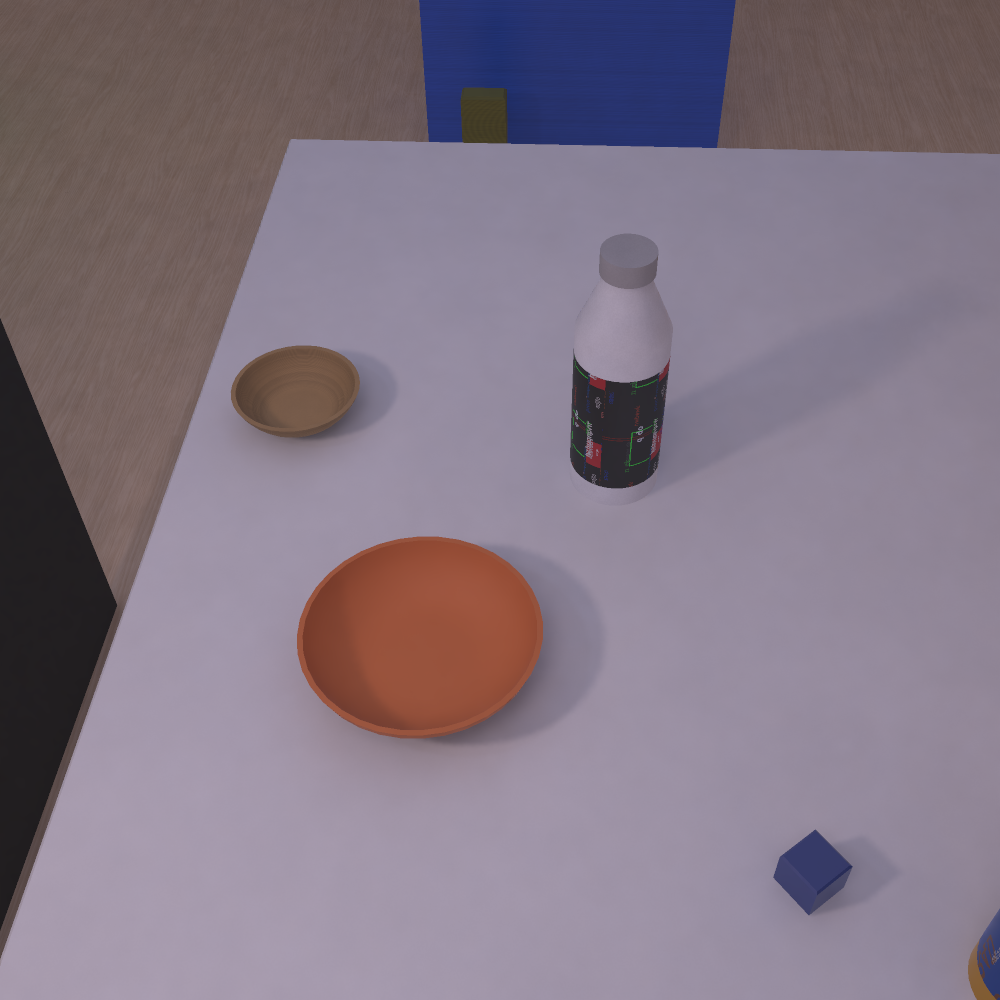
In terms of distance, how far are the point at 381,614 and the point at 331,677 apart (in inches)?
2.05

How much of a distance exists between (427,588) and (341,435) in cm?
14.6

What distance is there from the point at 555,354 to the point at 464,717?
0.299m

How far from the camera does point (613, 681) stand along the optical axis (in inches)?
25.08

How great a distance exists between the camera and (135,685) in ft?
2.103

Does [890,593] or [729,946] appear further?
[890,593]

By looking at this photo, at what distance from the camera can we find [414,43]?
99.95 inches

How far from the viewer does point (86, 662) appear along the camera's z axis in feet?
4.732

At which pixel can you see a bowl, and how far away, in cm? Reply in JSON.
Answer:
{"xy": [295, 390], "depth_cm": 79.2}

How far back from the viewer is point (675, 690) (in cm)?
63.2

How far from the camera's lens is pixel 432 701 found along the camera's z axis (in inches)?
24.64

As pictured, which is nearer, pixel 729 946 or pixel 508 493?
pixel 729 946

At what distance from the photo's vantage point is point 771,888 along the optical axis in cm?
55.8

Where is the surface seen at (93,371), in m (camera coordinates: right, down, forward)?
(-0.620, -0.196, 1.842)

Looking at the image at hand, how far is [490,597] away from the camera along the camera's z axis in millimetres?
660

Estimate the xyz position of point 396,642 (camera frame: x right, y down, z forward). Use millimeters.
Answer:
(-56, 77, 652)

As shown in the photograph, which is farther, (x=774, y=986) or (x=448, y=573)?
(x=448, y=573)

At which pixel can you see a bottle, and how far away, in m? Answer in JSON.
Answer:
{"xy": [620, 376], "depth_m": 0.647}

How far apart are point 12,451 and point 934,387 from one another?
0.899 metres
